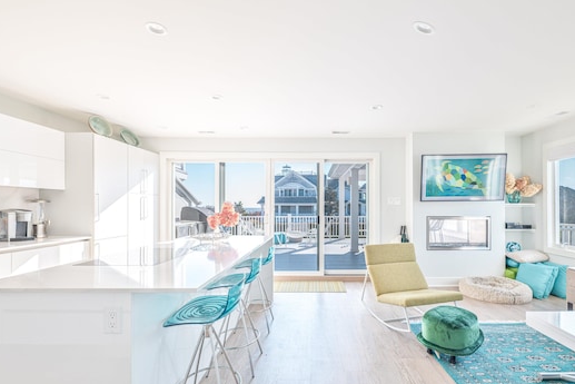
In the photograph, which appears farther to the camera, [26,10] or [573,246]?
[573,246]

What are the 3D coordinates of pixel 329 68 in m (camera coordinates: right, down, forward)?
(0.38, -1.07, 2.71)

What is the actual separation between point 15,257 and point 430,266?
205 inches

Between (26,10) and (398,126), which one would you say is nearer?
(26,10)

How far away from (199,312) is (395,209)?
421 cm

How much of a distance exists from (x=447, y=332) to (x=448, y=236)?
2773mm

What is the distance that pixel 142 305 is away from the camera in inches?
63.3

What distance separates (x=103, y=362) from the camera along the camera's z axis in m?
1.52

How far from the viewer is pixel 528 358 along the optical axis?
240 centimetres

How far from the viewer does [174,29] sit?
2195 mm

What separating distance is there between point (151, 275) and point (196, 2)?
1.59 meters

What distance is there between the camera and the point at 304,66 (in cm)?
268

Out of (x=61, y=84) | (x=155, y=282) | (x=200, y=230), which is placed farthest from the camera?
(x=200, y=230)

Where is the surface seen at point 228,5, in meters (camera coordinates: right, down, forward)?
(-0.34, -1.11, 1.91)

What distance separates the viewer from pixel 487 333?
2926 mm

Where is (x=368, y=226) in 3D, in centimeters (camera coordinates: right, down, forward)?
(146, 62, 540)

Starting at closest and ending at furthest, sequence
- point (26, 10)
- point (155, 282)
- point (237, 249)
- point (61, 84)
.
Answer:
point (155, 282), point (26, 10), point (237, 249), point (61, 84)

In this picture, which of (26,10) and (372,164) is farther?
(372,164)

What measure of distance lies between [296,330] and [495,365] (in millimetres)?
1818

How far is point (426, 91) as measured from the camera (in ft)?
10.4

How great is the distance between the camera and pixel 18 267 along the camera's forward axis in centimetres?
313

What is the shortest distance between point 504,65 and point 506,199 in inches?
126

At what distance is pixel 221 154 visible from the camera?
5572 millimetres
